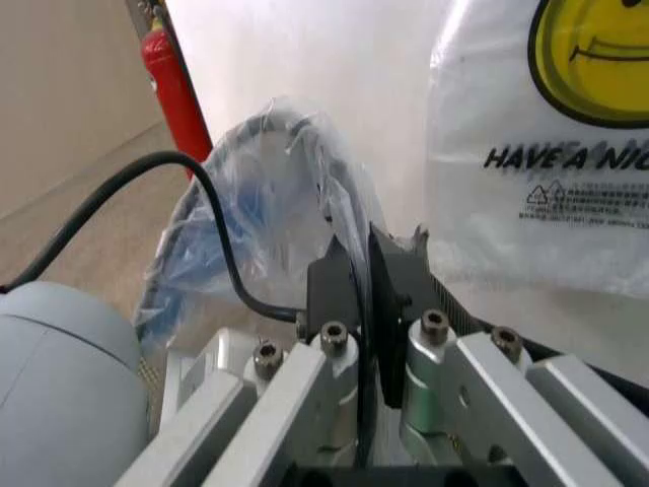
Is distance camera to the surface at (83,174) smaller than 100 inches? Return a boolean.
true

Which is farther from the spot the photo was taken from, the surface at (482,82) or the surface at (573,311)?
surface at (573,311)

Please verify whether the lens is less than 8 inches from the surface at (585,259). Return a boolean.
false

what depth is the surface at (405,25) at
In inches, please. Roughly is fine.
16

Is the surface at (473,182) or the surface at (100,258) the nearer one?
surface at (473,182)

